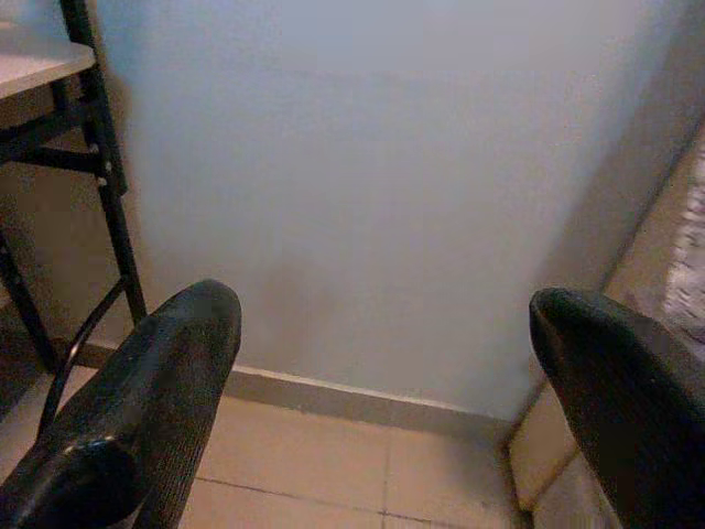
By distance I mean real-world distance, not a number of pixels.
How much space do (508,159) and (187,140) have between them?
42.0cm

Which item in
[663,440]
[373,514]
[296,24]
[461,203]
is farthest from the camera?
[373,514]

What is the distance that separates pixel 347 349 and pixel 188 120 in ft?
1.543

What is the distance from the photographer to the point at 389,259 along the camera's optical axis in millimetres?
686

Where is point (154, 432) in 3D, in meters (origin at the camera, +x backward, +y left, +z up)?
(-0.061, 0.027, -0.023)

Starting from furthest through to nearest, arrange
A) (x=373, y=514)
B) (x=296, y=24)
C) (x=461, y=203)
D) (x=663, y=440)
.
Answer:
(x=373, y=514) > (x=461, y=203) > (x=296, y=24) > (x=663, y=440)

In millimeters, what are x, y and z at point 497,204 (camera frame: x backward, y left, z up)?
(-604, -199, 75)

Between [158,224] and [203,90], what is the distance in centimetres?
23.8

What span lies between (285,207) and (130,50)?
269 mm

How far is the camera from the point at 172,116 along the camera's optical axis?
0.582m

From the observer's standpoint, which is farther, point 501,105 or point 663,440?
point 501,105

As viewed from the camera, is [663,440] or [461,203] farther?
[461,203]

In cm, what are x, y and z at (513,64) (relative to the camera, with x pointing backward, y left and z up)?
(-49.5, -18.2, 21.7)

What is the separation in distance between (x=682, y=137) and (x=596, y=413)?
0.578 m

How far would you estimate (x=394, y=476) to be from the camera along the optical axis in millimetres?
826

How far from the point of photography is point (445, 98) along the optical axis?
52.7 centimetres

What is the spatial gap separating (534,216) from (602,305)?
1.859ft

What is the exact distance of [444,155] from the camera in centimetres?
57.2

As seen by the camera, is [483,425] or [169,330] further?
[483,425]

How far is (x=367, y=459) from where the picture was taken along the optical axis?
2.775 ft

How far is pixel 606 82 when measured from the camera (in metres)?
0.494

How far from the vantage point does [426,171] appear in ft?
1.929

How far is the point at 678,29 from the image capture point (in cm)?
45.5
